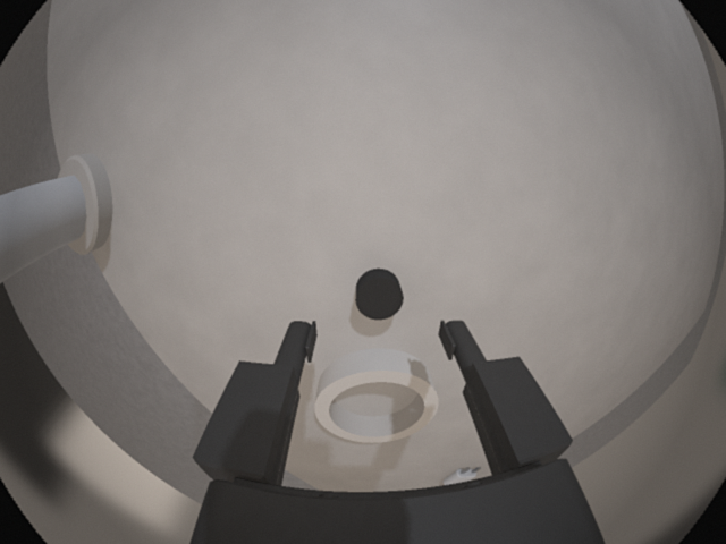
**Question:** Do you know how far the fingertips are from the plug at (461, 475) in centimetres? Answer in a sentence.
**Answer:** The separation between the fingertips and the plug at (461, 475) measures 32.6cm.

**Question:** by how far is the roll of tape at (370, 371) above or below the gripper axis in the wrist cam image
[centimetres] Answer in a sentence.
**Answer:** In the wrist view, the vertical jog that puts the tool tip in line with the roll of tape at (370, 371) is 4.7cm down.

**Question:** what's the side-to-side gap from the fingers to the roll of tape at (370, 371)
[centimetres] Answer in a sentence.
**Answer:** I need to move sideways to line up with the roll of tape at (370, 371), and the move is 0.3cm left.

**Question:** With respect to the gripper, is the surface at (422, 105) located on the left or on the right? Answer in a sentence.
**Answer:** In the photo, the surface at (422, 105) is found to the right of the gripper.

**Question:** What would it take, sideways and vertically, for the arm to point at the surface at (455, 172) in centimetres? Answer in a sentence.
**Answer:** The planar move that aligns the end effector with the surface at (455, 172) is 4.7cm right and 7.9cm up.

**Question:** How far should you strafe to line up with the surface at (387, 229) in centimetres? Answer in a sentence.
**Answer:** Laterally, the surface at (387, 229) lies away from the gripper tips by 0.7cm right.

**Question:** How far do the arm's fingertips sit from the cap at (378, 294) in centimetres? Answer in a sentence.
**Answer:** The separation between the fingertips and the cap at (378, 294) measures 2.6cm.

